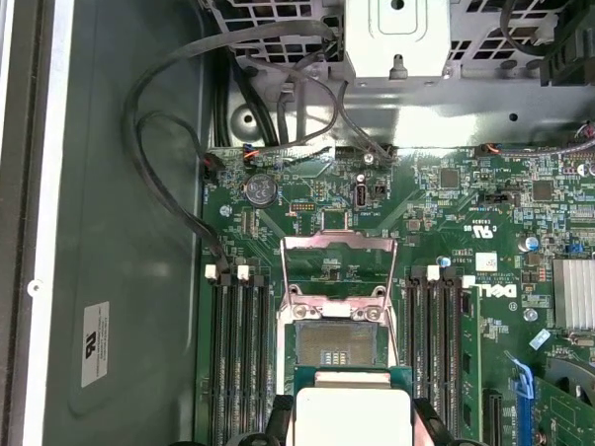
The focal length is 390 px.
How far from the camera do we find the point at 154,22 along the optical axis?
18.7 centimetres

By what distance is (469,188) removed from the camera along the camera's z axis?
252mm

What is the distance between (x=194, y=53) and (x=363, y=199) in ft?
0.440

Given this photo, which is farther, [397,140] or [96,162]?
[397,140]

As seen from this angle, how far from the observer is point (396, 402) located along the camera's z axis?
0.139 meters

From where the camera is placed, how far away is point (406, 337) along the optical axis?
0.249 meters

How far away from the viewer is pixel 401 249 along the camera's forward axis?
25.2 cm

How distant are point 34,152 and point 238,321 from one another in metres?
0.164

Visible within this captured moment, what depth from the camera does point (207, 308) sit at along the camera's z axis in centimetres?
25.3

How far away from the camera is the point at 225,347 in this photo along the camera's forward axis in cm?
25.2

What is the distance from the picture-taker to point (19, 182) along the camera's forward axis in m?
0.115

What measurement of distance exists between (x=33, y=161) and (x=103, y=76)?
48 mm

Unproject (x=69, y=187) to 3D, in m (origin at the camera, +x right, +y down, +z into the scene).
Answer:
(-0.076, -0.012, 0.131)

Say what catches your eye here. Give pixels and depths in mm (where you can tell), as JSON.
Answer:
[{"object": "green motherboard", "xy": [314, 196], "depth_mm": 256}, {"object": "cpu cover", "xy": [339, 240]}]

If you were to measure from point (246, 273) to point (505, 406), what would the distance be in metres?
0.187

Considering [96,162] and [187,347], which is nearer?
[96,162]

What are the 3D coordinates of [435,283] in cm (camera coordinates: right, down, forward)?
(8.8, 3.9, 24.8)
